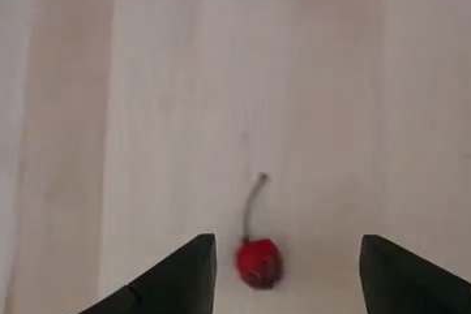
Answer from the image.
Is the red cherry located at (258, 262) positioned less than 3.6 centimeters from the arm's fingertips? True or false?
False
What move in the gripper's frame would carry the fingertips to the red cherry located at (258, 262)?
Left: 0.8 centimeters / down: 4.2 centimeters / forward: 6.6 centimeters
